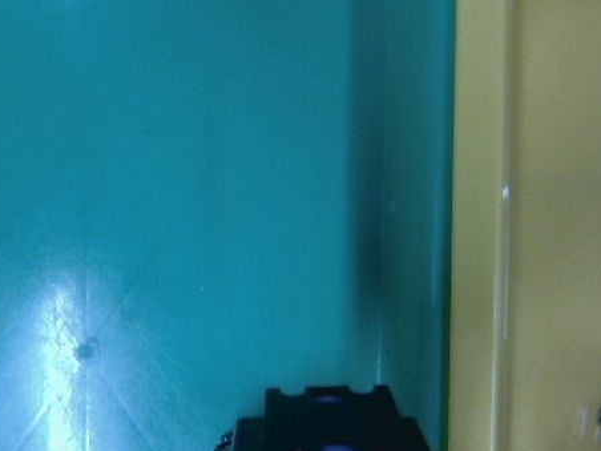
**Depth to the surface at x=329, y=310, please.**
About 21.7 cm.

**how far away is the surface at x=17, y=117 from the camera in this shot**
Looks like 21.7 cm.

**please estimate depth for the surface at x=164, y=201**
Roughly 21.7 cm from the viewpoint.

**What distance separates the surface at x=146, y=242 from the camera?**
It's 21.8 cm away.

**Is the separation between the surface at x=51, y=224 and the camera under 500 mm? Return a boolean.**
true

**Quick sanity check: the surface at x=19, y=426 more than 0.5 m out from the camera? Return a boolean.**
false

